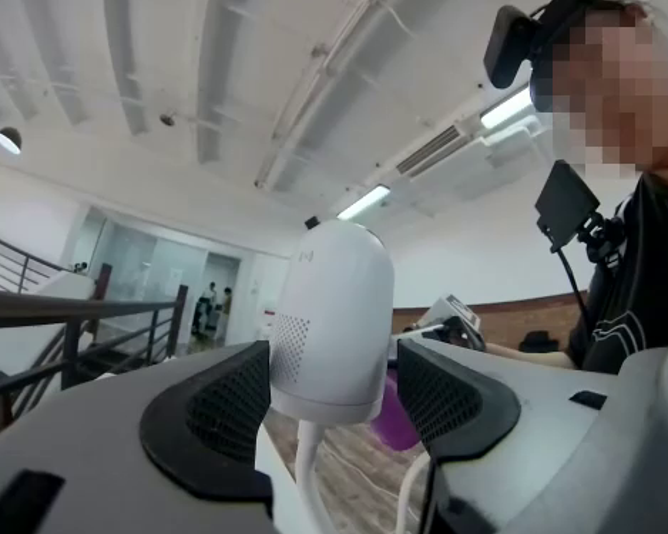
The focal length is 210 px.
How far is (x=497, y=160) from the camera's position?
2342mm

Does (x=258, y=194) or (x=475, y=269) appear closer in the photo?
(x=475, y=269)

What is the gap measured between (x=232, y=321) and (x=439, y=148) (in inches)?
213.42

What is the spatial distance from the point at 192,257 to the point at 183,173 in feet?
7.428

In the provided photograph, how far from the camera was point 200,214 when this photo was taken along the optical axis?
3562mm

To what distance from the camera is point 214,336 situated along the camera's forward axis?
581.1cm

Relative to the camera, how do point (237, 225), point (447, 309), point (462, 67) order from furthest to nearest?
point (237, 225)
point (462, 67)
point (447, 309)

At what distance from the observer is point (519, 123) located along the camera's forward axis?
137.0 centimetres

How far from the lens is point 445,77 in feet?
5.376

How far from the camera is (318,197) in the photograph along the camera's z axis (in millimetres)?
4322

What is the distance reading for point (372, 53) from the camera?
155.2 cm

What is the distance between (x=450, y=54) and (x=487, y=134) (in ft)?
3.030

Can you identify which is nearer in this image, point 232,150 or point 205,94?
point 205,94

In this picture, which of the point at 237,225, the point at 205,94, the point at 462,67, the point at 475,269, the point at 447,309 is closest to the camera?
the point at 447,309

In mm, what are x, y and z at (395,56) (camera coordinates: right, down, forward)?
(638, -2121, 1538)

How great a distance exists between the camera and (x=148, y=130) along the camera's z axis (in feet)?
9.218

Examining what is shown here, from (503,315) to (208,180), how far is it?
18.044ft

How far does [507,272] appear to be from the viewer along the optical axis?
255.9cm

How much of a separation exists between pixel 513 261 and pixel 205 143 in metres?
5.267

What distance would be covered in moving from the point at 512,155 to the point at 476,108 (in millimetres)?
988

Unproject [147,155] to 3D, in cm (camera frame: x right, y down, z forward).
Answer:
(-364.9, -203.8, 304.8)

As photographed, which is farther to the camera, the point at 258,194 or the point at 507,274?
the point at 258,194

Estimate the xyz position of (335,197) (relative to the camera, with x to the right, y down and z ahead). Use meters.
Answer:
(0.031, -1.420, 4.227)
